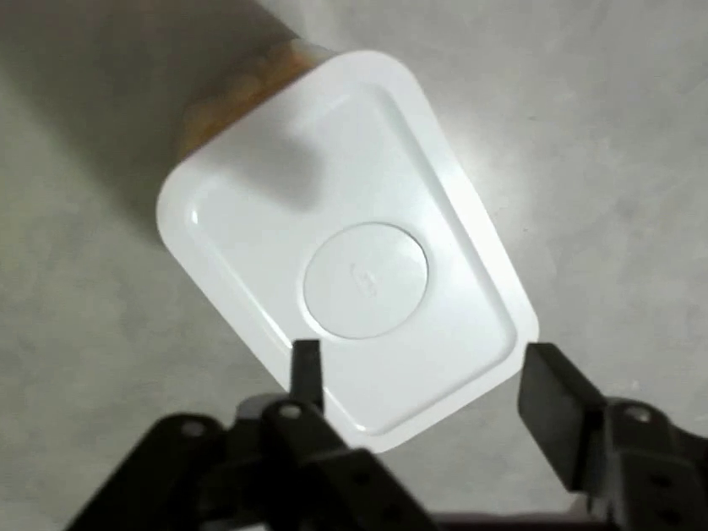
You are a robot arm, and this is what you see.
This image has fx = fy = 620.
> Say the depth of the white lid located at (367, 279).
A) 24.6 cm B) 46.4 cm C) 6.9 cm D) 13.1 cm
A
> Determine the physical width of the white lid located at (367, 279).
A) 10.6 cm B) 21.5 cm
A
